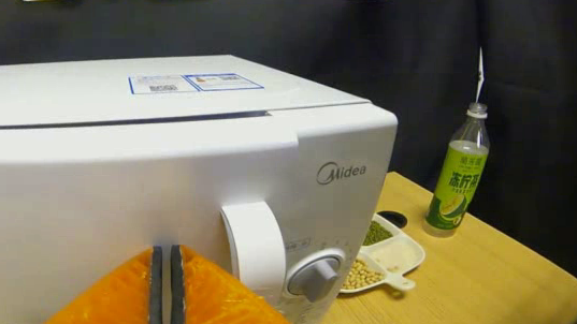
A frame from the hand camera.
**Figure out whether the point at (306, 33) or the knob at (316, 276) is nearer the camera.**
The knob at (316, 276)

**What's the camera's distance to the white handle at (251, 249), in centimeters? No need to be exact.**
13 cm

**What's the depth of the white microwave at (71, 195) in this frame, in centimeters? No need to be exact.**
11 cm

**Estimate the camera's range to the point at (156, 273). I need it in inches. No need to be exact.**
5 in

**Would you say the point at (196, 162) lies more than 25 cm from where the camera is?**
No

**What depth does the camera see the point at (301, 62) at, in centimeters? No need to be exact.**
65 cm

